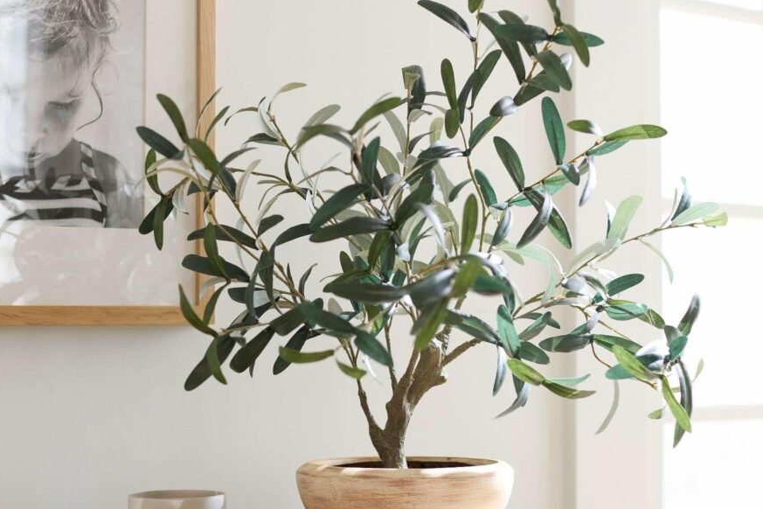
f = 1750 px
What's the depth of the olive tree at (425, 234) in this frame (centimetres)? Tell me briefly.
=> The range from the camera to the olive tree at (425, 234) is 171cm.
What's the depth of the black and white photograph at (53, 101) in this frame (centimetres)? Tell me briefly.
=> The range from the camera to the black and white photograph at (53, 101) is 176cm.
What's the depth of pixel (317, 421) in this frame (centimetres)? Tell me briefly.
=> The range from the camera to pixel (317, 421) is 190cm.
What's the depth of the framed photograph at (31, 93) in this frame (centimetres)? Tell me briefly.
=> The range from the camera to the framed photograph at (31, 93) is 175cm.
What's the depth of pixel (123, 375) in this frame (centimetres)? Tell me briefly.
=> The range from the camera to pixel (123, 375) is 179cm.
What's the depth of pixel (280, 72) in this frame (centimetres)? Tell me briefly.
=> The range from the camera to pixel (280, 72) is 190cm.
